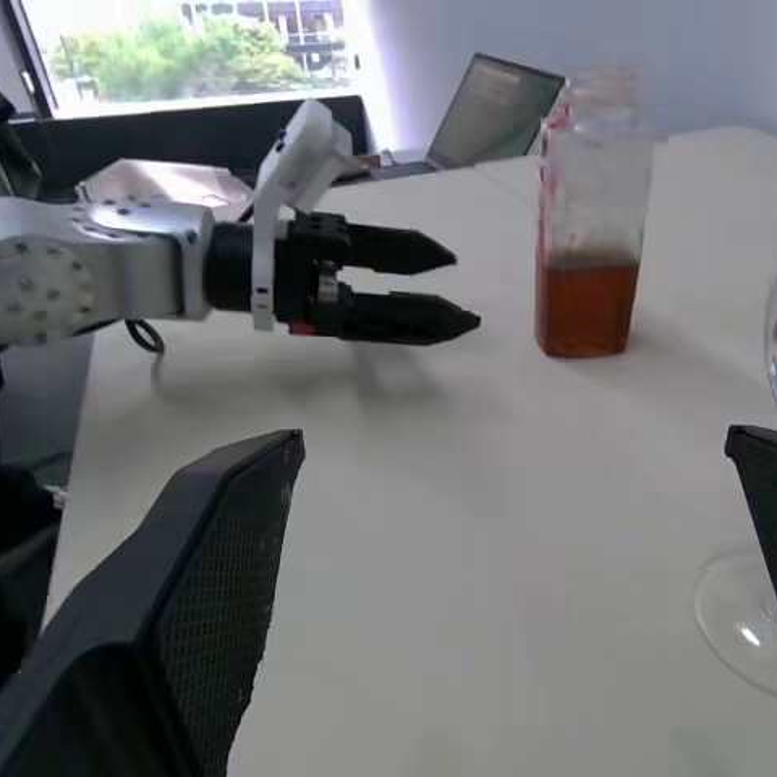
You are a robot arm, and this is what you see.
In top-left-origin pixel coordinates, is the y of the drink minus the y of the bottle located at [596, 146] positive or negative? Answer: positive
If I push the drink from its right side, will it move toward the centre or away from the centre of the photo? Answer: toward the centre
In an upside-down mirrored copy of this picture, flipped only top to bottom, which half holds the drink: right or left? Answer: right
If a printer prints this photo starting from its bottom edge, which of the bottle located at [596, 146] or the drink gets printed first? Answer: the drink
